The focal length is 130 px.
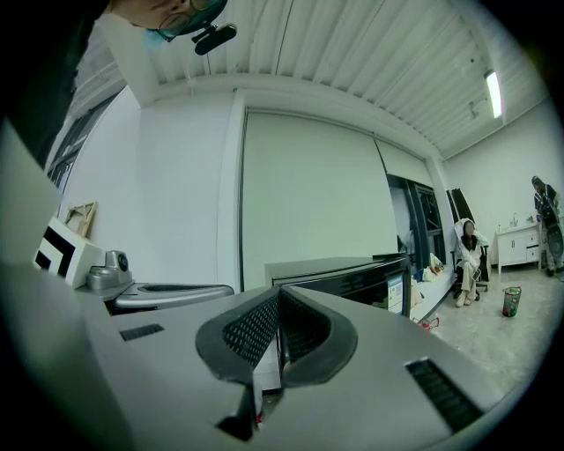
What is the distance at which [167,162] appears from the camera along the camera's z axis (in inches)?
30.92

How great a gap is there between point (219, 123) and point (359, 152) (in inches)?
60.30

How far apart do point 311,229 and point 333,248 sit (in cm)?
25.7

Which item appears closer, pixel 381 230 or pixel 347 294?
pixel 347 294

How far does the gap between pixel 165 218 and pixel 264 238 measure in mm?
716

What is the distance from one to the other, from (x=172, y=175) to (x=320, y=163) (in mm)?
1273

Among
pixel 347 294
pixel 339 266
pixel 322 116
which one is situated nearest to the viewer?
pixel 347 294

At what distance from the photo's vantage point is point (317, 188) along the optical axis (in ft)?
3.757

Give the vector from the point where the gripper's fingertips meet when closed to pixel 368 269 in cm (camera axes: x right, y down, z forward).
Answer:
(20.4, 5.4, 15.9)

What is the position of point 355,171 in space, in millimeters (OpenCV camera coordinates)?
(793, -571, 1293)

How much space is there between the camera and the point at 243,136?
1.088m

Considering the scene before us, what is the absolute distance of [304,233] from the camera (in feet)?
3.417

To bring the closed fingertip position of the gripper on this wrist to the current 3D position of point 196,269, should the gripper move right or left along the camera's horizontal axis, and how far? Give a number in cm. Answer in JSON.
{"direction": "left", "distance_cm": 52.2}

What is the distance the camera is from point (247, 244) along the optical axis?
928mm

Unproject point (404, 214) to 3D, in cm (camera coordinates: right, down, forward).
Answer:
(180.8, -13.4, 156.2)

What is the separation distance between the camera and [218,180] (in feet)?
2.773

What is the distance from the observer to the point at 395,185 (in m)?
1.605

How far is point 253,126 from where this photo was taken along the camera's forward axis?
1.141 m

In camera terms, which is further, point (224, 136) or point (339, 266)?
point (224, 136)

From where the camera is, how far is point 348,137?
138.9 cm

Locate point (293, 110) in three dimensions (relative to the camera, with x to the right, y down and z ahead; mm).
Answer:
(128, -1308, 1264)

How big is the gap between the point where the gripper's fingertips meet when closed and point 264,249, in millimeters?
869

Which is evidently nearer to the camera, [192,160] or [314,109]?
[192,160]

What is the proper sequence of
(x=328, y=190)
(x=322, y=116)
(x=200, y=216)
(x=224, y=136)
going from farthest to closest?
(x=322, y=116) > (x=328, y=190) > (x=224, y=136) > (x=200, y=216)

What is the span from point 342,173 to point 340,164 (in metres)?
0.108

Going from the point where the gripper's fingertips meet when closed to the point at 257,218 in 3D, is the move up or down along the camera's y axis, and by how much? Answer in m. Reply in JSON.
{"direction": "up", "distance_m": 0.088}

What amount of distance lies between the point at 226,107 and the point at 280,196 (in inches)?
40.71
